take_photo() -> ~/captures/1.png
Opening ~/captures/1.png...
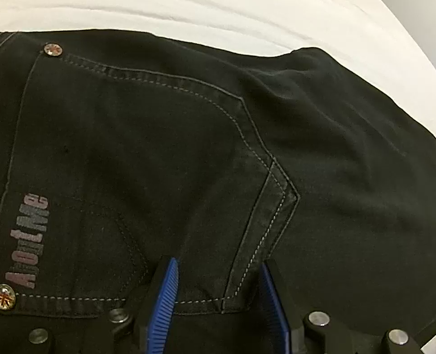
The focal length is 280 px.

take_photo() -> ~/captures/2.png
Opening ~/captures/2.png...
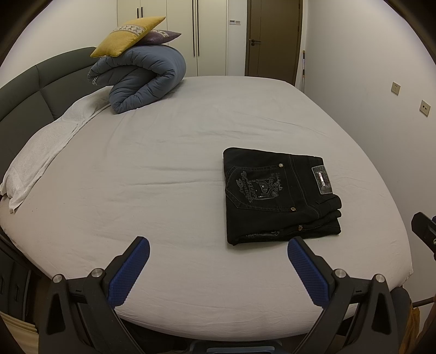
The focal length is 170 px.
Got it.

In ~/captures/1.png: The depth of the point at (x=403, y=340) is 6.3 centimeters.
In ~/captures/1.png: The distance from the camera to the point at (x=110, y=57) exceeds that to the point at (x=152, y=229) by 2.6 centimeters.
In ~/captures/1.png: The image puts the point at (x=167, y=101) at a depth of 15.5 centimeters.
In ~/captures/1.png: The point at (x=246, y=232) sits 14.3 centimeters from the camera.
